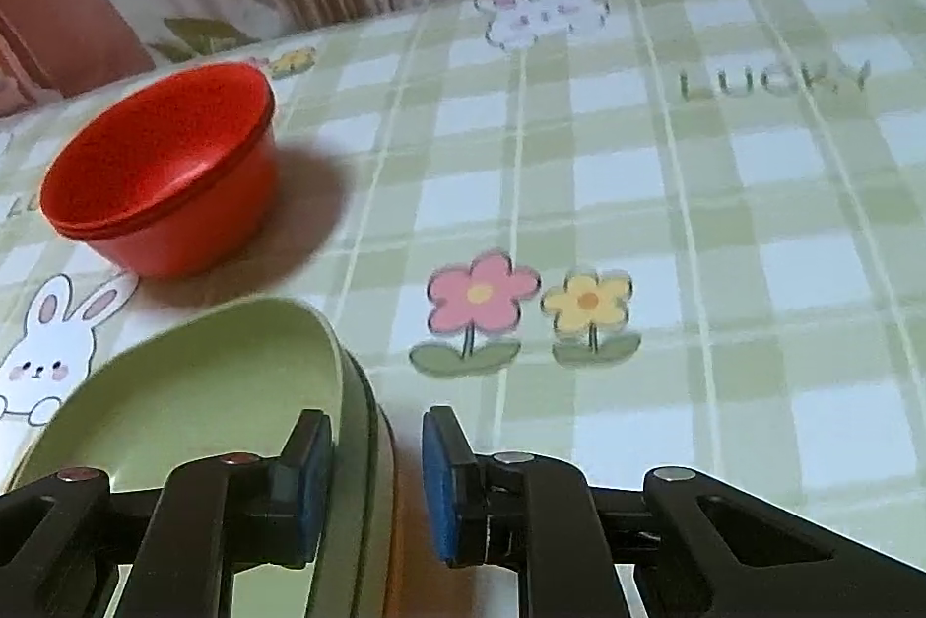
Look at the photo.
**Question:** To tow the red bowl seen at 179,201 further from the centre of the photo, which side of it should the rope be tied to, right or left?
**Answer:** Left.

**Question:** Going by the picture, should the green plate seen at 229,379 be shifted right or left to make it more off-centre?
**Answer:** Left.

